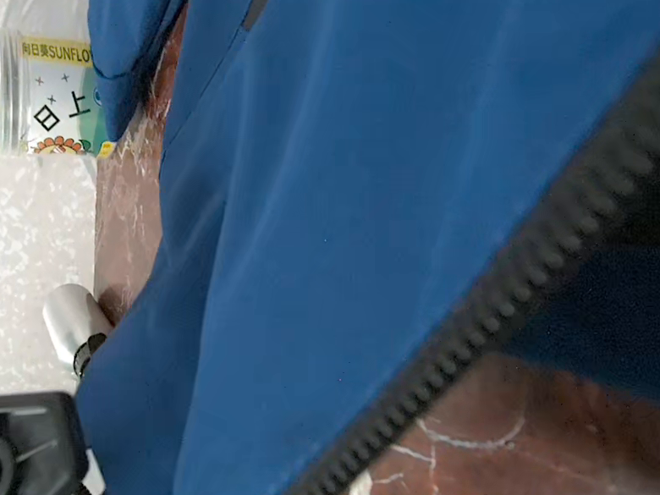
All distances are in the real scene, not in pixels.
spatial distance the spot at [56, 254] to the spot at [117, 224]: 15 cm
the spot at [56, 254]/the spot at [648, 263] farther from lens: The spot at [56, 254]
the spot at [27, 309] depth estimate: 52 cm
